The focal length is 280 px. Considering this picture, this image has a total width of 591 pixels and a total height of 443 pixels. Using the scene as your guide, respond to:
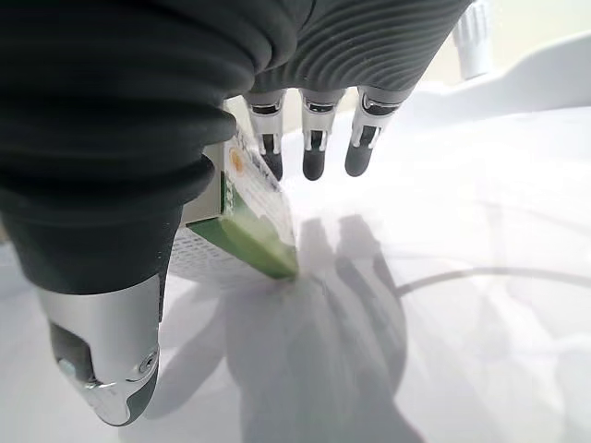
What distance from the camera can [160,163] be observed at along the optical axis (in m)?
0.05

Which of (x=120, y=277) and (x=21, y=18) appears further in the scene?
(x=120, y=277)

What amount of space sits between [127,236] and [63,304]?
1.9cm

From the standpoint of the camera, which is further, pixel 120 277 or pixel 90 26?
pixel 120 277

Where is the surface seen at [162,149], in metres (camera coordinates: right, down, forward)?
(-0.021, -0.012, 0.047)

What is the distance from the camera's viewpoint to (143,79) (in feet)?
0.13

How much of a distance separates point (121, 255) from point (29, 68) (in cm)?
3.1

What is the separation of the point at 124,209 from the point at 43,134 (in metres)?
0.01

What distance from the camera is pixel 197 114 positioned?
0.05 meters

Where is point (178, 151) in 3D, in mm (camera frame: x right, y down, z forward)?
(-20, -12, 49)

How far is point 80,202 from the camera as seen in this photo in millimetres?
44

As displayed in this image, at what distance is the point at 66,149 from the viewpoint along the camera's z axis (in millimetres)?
40

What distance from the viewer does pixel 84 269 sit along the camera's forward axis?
0.168 feet

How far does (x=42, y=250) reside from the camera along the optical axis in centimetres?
4.7

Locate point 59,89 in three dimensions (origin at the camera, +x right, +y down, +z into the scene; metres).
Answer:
(-0.030, -0.018, 0.037)

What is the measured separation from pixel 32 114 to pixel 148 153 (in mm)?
14

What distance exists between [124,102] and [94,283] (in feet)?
0.11

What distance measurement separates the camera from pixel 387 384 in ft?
0.34

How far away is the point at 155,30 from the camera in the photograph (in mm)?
37
